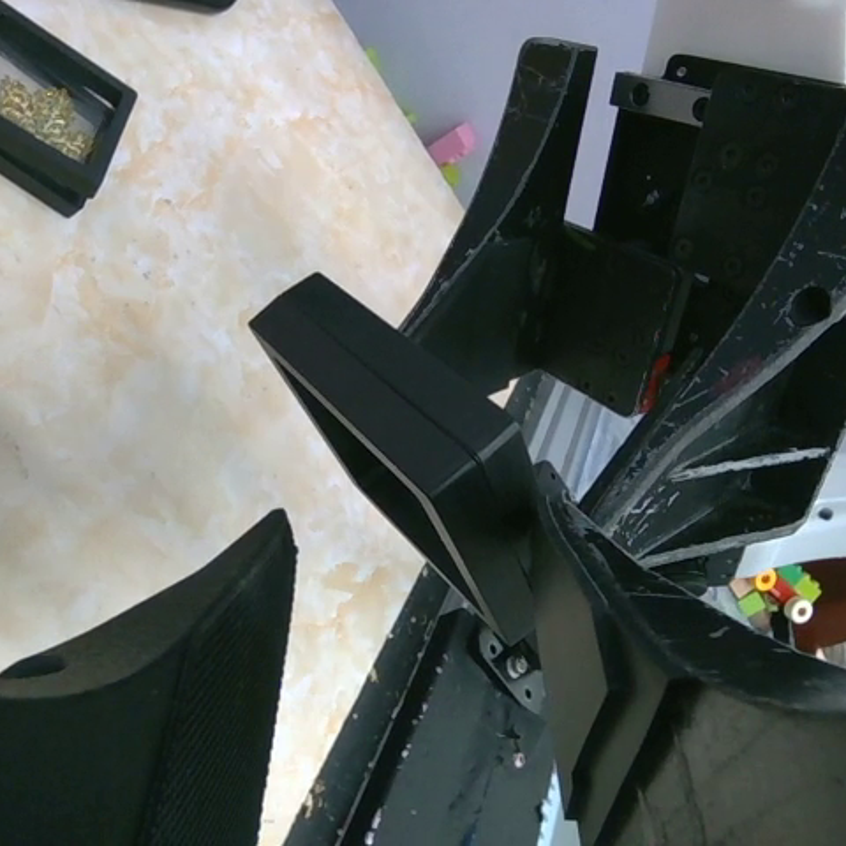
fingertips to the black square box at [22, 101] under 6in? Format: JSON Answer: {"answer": false}
